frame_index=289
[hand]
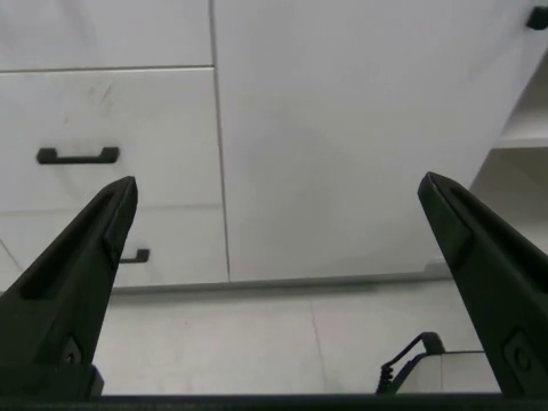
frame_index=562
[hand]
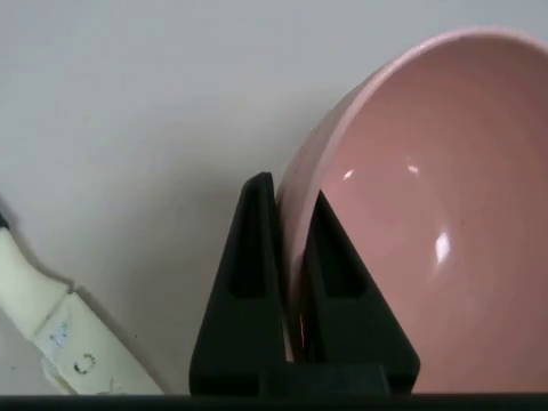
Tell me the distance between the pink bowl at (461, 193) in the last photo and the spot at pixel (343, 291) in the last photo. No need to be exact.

about 11 cm

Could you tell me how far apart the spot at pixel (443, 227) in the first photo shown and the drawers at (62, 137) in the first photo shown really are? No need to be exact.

about 49 cm

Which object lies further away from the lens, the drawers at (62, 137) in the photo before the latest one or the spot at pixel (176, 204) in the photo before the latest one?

the spot at pixel (176, 204) in the photo before the latest one

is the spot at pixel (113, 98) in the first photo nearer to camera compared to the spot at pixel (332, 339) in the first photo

yes

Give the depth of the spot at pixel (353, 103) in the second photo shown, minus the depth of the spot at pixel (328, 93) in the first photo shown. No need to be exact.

-37 cm

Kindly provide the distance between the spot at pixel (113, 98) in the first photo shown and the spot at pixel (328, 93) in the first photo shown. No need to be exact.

about 26 cm

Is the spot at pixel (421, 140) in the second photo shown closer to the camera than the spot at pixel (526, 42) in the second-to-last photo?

yes

